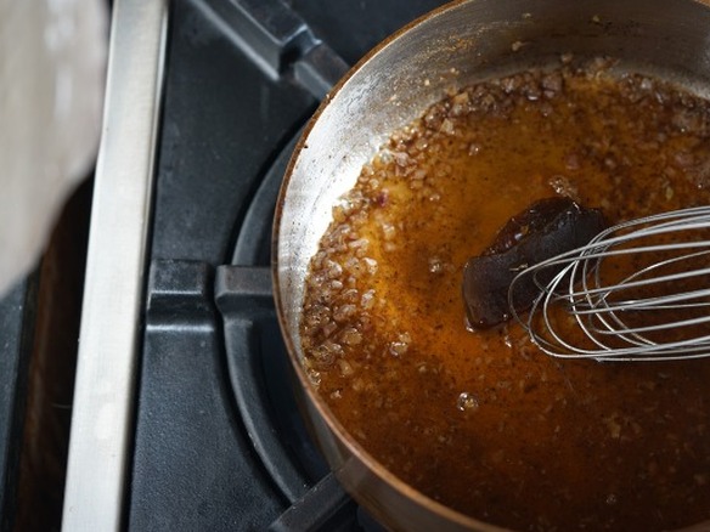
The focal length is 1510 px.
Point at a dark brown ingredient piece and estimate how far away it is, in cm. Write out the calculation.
Location: (520, 254)
Endpoints: (467, 311), (579, 205)
Apparent size = √((579 − 467)² + (311 − 205)²) = 154 px
True size ≈ 4.4 cm
Depth = focal length × true size / apparent size = 1510 × 4.4 / 154 = 43.1 cm
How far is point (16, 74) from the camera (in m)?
0.531
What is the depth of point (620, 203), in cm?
45.3
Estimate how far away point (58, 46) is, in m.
0.540
